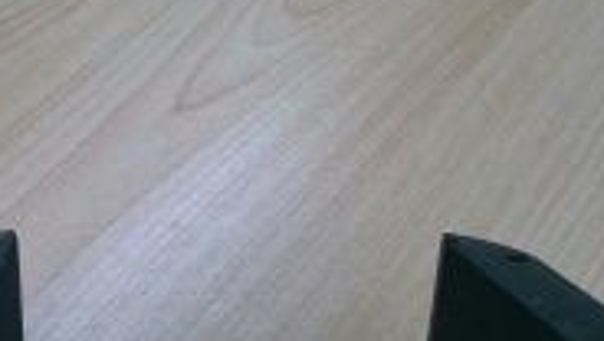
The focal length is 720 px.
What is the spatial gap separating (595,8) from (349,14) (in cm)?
6.6

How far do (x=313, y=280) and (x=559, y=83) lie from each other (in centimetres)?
8.6

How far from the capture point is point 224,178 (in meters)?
0.158

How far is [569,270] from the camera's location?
0.509 feet

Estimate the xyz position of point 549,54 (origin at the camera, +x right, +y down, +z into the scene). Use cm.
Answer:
(6.0, -2.9, 19.8)

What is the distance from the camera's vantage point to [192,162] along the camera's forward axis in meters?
0.160

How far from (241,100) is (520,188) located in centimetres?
6.5

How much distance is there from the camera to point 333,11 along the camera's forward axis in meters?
0.201

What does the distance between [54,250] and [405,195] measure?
0.250 ft

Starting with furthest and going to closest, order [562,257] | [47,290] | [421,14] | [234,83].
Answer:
[421,14] > [234,83] > [562,257] > [47,290]

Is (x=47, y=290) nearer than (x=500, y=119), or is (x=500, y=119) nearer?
(x=47, y=290)

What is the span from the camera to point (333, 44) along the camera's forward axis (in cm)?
19.1

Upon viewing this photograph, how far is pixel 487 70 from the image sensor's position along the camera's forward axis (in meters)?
0.192

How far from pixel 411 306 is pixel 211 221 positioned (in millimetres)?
44

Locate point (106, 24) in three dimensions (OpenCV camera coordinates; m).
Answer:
(-0.052, -0.039, 0.187)

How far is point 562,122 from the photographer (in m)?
0.183

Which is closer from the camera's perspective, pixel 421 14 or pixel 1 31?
pixel 1 31

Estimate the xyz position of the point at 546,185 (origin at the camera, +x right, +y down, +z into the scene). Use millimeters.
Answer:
(52, 4, 169)

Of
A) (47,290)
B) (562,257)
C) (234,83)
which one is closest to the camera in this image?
(47,290)

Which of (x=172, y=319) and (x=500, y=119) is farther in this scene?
(x=500, y=119)

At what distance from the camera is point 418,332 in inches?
5.53

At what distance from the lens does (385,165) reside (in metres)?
0.167

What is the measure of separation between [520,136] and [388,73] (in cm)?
3.4
